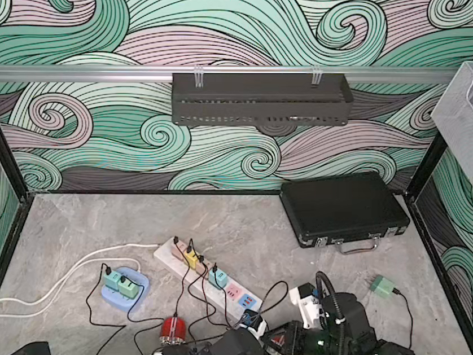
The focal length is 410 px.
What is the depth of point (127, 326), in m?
0.96
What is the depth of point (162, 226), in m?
1.15
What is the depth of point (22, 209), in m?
1.27
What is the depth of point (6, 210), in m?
1.19
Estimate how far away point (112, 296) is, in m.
0.97
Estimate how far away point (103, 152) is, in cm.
117.8
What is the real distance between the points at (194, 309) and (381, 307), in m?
0.45
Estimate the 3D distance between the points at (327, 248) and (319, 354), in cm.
43.4
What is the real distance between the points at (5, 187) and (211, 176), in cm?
60.3
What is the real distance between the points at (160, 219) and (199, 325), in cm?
35.1
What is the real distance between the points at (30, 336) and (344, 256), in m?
0.80
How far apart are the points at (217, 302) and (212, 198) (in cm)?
36.9
